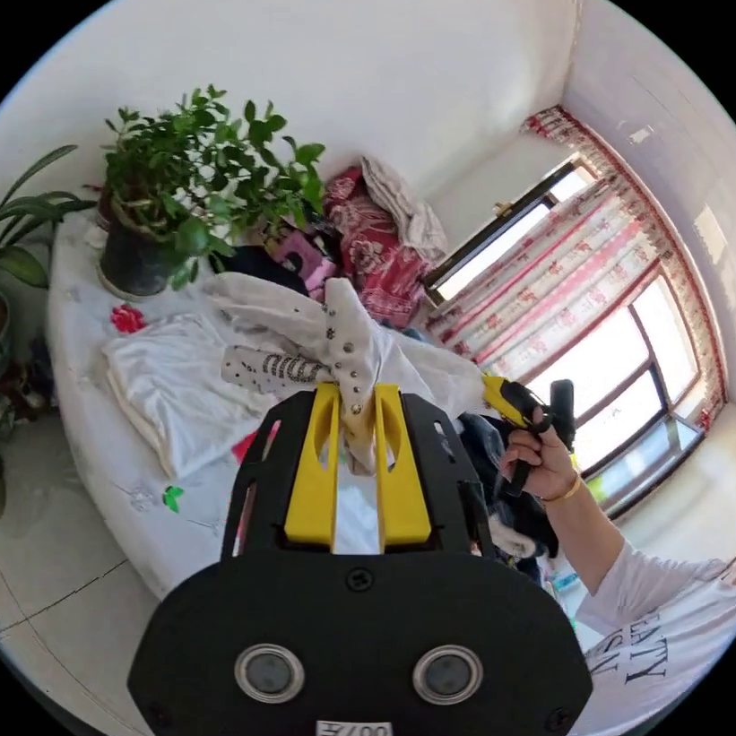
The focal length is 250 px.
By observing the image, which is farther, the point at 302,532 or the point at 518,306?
the point at 518,306

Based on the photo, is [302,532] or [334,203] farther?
[334,203]

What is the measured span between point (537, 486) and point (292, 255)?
0.909 meters

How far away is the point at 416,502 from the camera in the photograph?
67 mm

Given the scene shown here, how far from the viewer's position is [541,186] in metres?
1.081

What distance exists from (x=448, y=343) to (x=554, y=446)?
154.9 cm

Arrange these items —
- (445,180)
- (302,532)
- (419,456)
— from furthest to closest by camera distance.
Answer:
(445,180), (419,456), (302,532)

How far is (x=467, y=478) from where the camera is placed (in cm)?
7.5

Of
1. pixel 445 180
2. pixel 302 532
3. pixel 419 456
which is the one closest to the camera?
pixel 302 532

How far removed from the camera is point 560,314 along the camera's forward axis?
1432mm

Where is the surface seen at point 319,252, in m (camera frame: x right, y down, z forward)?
(-0.160, -0.389, 0.795)

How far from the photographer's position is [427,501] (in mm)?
68

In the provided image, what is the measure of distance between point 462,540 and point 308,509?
0.144 feet

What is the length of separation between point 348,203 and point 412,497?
1.079 meters

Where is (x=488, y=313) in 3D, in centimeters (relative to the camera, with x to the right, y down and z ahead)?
(82.0, -38.2, 160.9)

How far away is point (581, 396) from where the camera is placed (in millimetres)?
1569

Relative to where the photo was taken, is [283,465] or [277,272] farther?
[277,272]

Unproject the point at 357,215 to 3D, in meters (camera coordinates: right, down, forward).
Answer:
(-0.040, -0.597, 0.896)

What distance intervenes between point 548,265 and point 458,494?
197.7cm

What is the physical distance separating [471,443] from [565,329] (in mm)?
1291

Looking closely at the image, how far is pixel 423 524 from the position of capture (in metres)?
0.061

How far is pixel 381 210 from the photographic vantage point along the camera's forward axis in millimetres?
933

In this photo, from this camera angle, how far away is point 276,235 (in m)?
0.817
